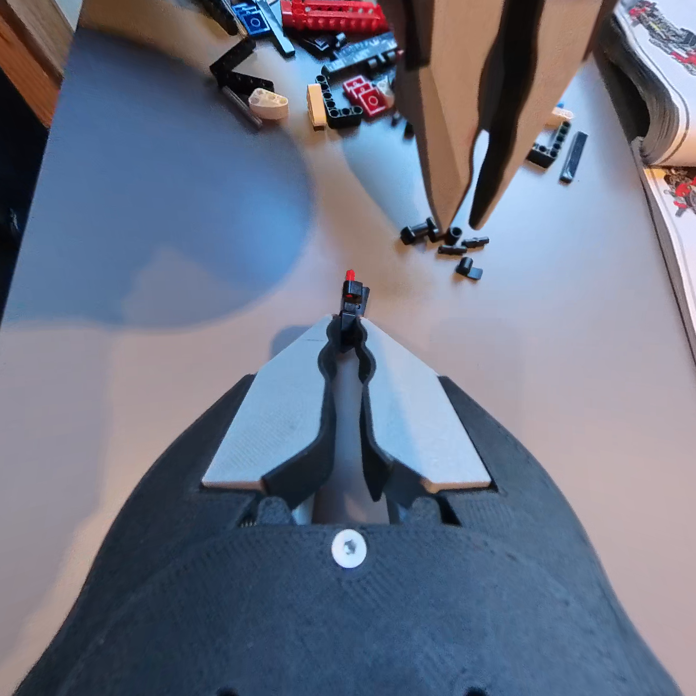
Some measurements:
<question>Estimate the distance that separates the instruction booklet at (670,94) and the red pin at (350,274). (Unit: cm)</question>
<answer>approximately 24.4 cm</answer>
<question>Estimate the camera's range to the black L-beam at (239,80). (Unit: cm)</question>
<answer>approximately 19.4 cm</answer>
<question>Which one's nearer, the instruction booklet at (670,94) or the red pin at (350,274)?</question>
<answer>the red pin</answer>
<question>How far off is the small black connector at (354,295) from whoever took this picture? (Unit: cm)</question>
<answer>approximately 15.5 cm</answer>
